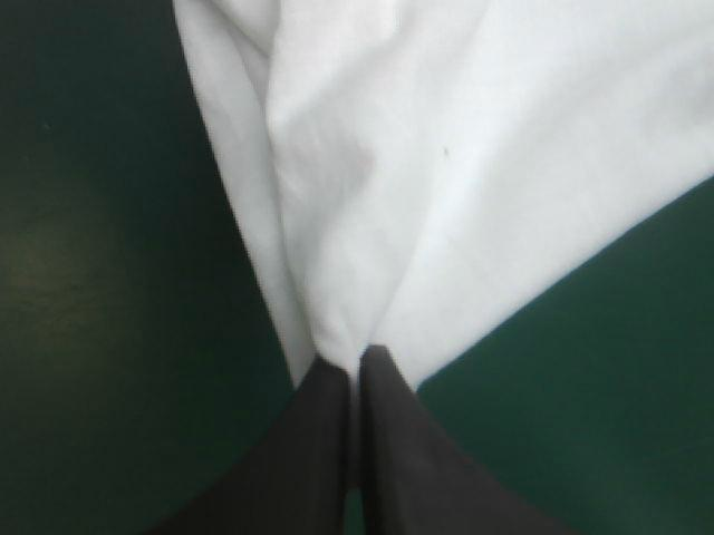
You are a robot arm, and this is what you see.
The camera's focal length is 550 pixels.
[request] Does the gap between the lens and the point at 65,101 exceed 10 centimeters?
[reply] Yes.
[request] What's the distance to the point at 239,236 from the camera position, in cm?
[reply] About 20.0 centimeters.
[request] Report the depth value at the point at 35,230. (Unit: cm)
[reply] About 18.9 centimeters.
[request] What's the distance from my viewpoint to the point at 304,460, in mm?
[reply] About 74 millimeters.
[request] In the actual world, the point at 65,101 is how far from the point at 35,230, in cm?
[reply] About 4.5 centimeters.
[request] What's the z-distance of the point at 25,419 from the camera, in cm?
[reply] About 20.2 centimeters.
